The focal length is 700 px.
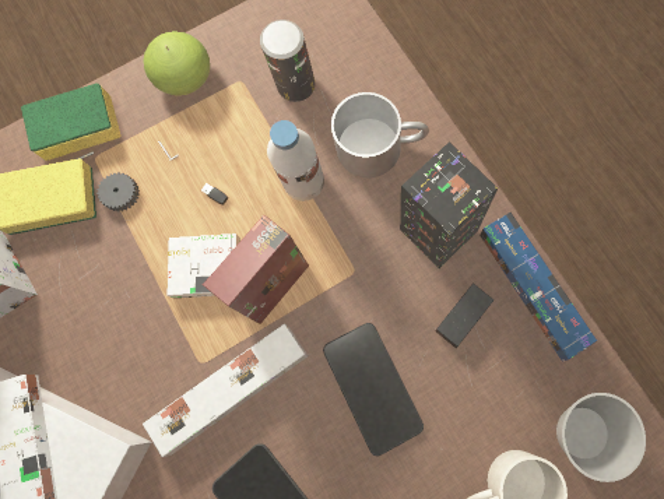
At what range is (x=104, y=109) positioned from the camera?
36.84 inches

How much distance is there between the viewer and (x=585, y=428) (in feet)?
2.736

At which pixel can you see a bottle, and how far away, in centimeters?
[295, 161], 79.6 centimeters

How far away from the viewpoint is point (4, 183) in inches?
36.70

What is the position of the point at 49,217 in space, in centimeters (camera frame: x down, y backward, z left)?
(-4.3, -91.8, 34.8)

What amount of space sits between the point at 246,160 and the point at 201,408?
31.9cm

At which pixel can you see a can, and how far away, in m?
(288, 59), 0.836 m

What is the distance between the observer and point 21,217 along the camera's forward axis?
0.921m

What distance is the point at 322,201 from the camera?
0.926m

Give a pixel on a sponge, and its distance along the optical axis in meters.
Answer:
(44, 197), 0.924 meters

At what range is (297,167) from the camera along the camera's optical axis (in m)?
0.804

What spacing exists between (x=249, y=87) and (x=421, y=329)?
40.5 cm

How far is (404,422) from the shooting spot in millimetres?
852

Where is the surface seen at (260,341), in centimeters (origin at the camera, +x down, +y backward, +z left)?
(10.8, -86.1, 8.2)

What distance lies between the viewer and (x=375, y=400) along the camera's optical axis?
0.860 m
